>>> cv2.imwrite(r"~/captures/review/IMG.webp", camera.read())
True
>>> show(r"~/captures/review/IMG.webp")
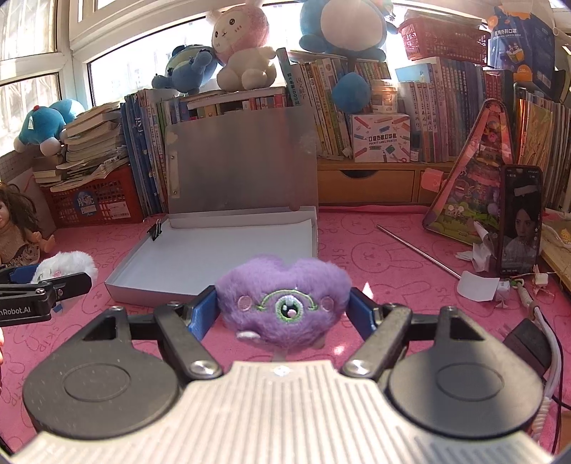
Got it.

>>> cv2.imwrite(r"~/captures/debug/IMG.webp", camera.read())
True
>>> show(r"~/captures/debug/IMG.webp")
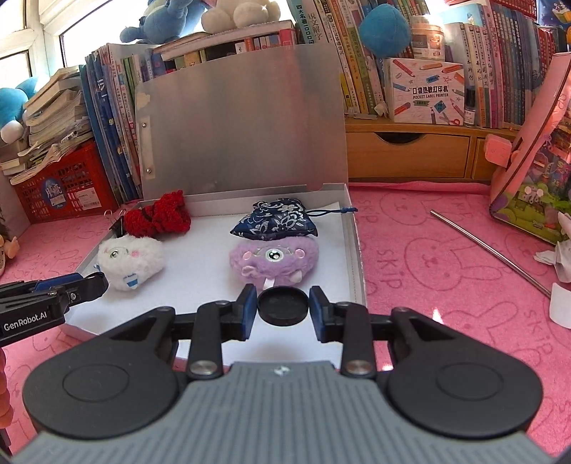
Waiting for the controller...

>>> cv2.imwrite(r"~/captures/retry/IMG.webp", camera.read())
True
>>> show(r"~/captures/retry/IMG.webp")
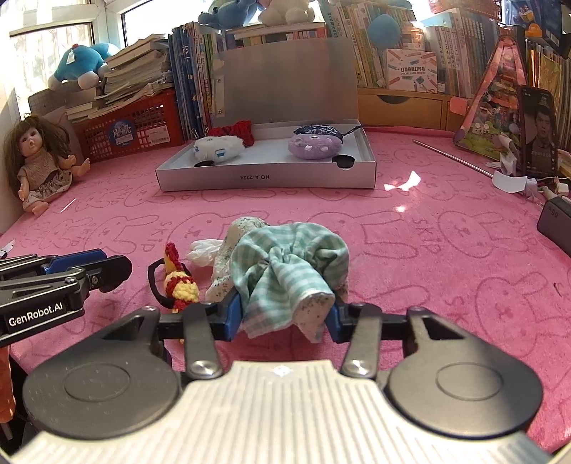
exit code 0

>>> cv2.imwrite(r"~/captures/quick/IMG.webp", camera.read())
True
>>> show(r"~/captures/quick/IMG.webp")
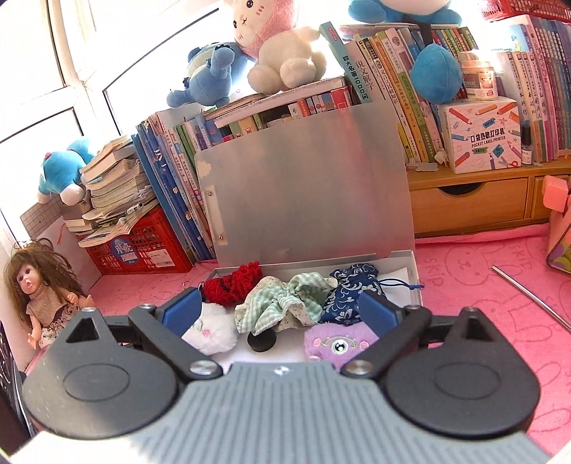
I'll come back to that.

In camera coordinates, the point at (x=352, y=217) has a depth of 35.3 cm.
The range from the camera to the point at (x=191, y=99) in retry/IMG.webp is 56.0 cm.
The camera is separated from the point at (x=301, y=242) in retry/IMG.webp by 13.1 cm.
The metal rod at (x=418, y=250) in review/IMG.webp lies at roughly 38.1 cm from the camera.
